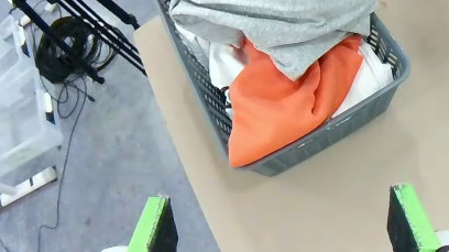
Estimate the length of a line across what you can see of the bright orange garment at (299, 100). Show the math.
Physical span: about 12.3 cm
Opposite edges: (232, 103), (344, 99)
Span in the image = sqrt((344 - 232)^2 + (103 - 99)^2) = 112 px
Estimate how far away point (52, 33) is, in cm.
132.6
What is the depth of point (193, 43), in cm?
48.4
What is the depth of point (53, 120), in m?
1.585
